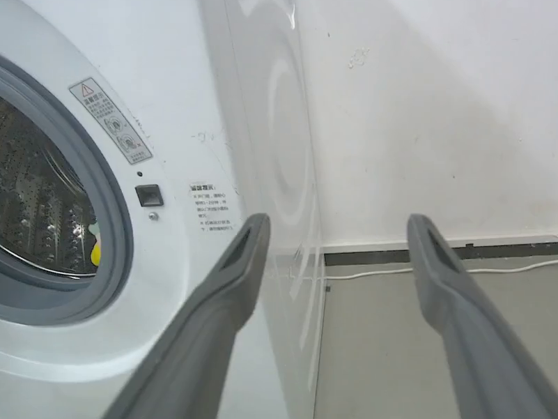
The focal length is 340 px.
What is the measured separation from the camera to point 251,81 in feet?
1.166

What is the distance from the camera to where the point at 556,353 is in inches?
23.37

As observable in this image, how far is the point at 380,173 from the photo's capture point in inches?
32.50

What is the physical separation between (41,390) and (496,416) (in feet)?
2.048

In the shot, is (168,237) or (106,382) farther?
(106,382)

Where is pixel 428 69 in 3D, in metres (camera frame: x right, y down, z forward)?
(0.325, -0.307, 0.702)

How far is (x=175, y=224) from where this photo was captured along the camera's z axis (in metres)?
0.360

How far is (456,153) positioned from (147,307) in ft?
2.341

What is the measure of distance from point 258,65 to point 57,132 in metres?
0.206

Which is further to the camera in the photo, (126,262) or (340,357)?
(340,357)

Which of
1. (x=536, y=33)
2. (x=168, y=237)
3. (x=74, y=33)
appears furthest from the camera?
(x=536, y=33)

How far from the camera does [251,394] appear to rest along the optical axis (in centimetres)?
43.6

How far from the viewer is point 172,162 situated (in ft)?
1.012

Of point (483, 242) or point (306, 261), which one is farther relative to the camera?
point (483, 242)

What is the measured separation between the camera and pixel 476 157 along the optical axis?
29.91 inches

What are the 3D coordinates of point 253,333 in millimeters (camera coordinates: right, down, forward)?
(-27, 135, 383)

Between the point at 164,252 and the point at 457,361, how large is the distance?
34.9 cm

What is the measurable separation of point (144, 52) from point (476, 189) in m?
0.793

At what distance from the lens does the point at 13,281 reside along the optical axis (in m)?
0.527

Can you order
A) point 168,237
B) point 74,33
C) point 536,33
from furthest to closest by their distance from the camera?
point 536,33 > point 168,237 > point 74,33

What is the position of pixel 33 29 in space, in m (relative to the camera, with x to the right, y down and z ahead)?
(-0.199, -0.146, 0.297)

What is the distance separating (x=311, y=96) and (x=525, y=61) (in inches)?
18.64

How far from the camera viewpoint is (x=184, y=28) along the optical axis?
0.257m
